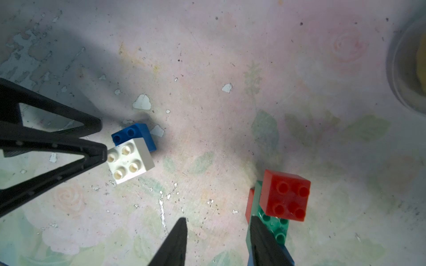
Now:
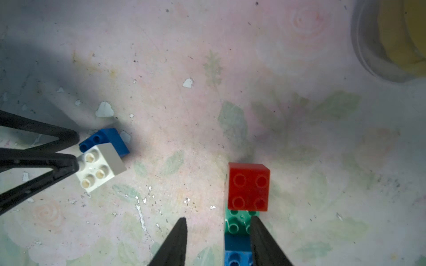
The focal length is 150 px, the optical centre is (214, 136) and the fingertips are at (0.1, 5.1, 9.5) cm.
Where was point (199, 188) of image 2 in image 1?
[224, 191]
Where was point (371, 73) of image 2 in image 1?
[402, 102]
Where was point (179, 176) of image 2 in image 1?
[206, 176]
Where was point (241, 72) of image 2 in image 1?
[278, 85]
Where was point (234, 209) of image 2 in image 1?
[273, 216]
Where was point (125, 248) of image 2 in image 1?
[141, 242]
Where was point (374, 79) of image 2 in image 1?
[404, 108]
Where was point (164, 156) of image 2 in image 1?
[194, 155]
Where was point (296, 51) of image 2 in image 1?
[332, 73]
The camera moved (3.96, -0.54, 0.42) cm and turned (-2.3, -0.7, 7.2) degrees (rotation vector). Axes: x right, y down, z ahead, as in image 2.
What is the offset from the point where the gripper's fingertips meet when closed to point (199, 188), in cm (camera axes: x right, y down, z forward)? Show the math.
In image 1: (224, 191)
Lens distortion: small
Without the rotation = (224, 191) rotated by (2.3, 0.7, -7.2) degrees = (232, 183)
Parallax in x = 232 - 199 = 33 px
Pixels from centre = 232 - 214 = 18 px
Depth = (focal length * move right - pixels from centre * move ahead) / parallax = (150 * 3.96 - 18 * 0.42) / 33 = (594 - 7.56) / 33 = 586.44 / 33 = 17.8 cm
Right of the camera: about -1.7 cm
Down from the camera: about 5.7 cm
Offset = (right, down, depth) - fingertips = (-1.7, 5.7, 17.8) - (0.1, 5.1, 9.5) = (-1.8, 0.6, 8.3) cm
Between the fingers? no
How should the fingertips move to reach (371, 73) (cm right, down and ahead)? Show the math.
In image 1: (402, 102)
Lens distortion: small
Without the rotation = (402, 102) rotated by (2.3, 0.7, -7.2) degrees = (403, 71)
Parallax in x = 403 - 371 = 32 px
Pixels from centre = 403 - 214 = 189 px
Depth = (focal length * move right - pixels from centre * move ahead) / parallax = (150 * 3.96 - 189 * 0.42) / 32 = (594 - 79.38) / 32 = 514.62 / 32 = 16.1 cm
Right of the camera: about 17.0 cm
Down from the camera: about -6.4 cm
Offset = (right, down, depth) - fingertips = (17.0, -6.4, 16.1) - (0.1, 5.1, 9.5) = (16.9, -11.5, 6.6) cm
Between the fingers? no
